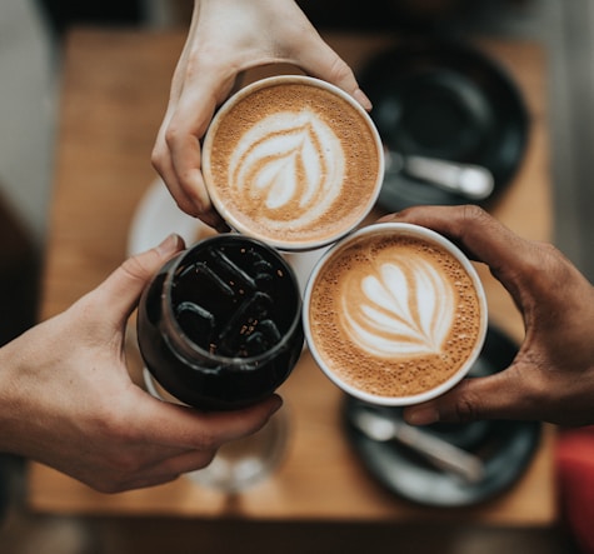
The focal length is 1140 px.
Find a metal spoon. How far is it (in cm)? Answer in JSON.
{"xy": [419, 443], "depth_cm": 87.5}
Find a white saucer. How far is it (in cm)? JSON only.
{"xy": [190, 230], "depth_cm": 80.5}
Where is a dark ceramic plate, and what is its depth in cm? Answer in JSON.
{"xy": [473, 438], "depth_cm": 87.6}
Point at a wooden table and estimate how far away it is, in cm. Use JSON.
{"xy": [99, 244], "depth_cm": 87.8}
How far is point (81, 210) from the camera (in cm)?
88.4
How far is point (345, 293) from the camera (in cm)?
67.2
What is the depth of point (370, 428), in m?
0.860
